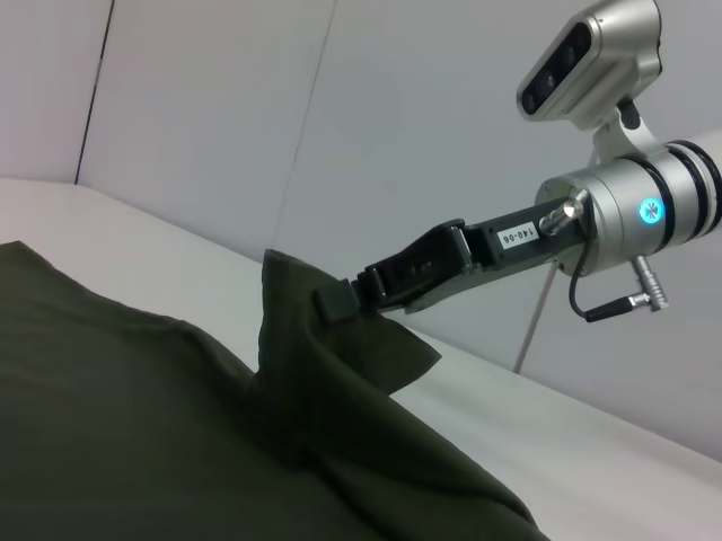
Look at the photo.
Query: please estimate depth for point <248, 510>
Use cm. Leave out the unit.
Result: 37.0
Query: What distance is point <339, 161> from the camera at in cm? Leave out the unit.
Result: 93.9
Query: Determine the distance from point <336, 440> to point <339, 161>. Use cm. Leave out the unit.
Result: 56.2
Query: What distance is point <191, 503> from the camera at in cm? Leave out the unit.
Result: 35.8
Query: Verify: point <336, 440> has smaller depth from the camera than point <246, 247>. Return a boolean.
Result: true
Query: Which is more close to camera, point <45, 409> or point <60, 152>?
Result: point <45, 409>
